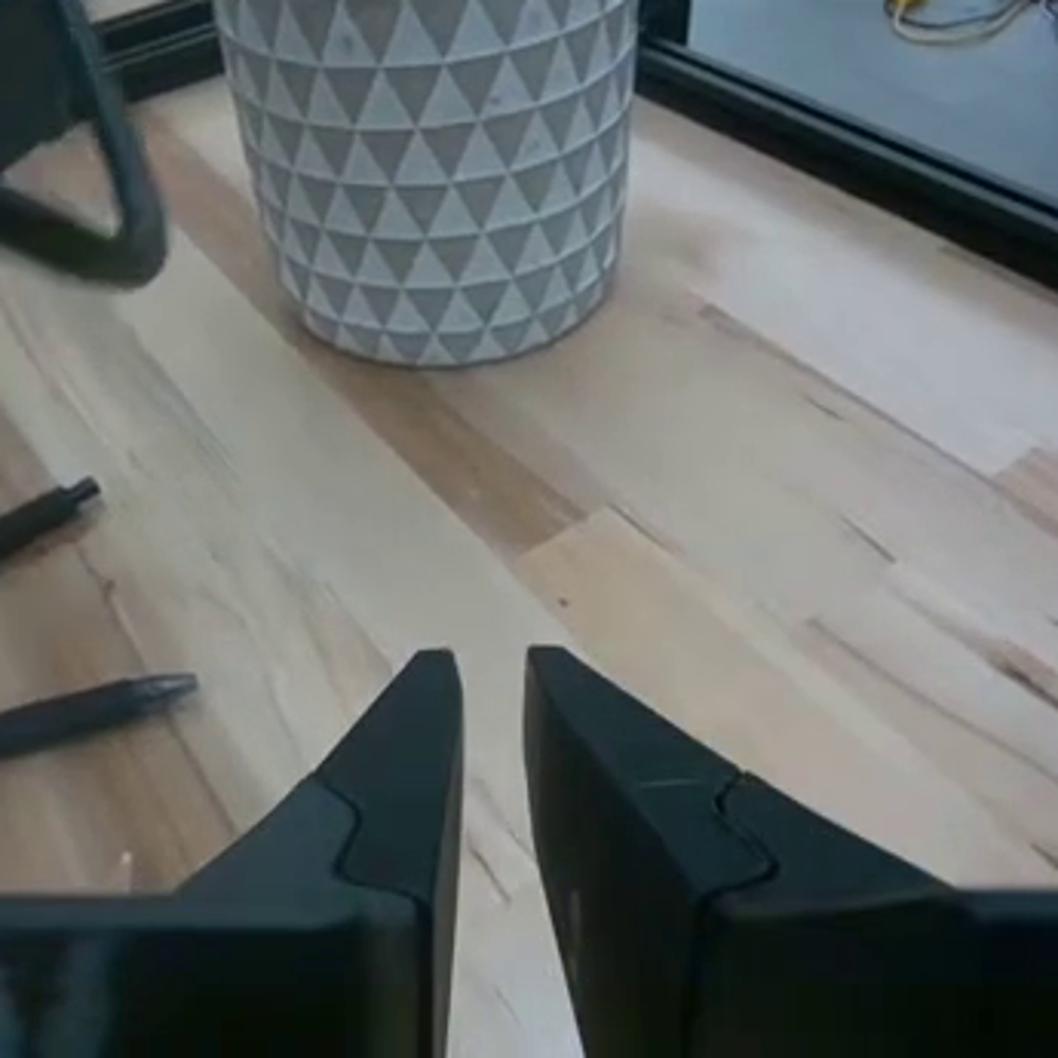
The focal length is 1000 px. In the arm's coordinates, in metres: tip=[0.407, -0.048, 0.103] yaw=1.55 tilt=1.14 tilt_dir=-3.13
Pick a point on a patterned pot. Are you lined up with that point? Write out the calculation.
Patterned pot: at (440, 139)
Where the gripper would land if lowered vertically: (494, 1036)
Gap right in the picture ≈ 0.000 m
Gap up in the picture ≈ 0.209 m
Picture right, in the arm's axes = (cos(yaw), sin(yaw)) = (cos(1.55), sin(1.55)) = (0.021, 1.000)
Picture up, in the arm's axes = (-sin(yaw), cos(yaw)) = (-1.000, 0.021)
Move = gap right * picture right + gap up * picture up = 0.000 * (0.021, 1.000) + 0.209 * (-1.000, 0.021) = (-0.209, 0.004) m
Goal = tip + move = (0.407, -0.048) + (-0.209, 0.004) = (0.198, -0.044) m
Length of the move = sqrt((-0.209)^2 + 0.004^2) = 0.209 m
Lined up (within 0.02 m)? 0.209 >= 0.02, so no
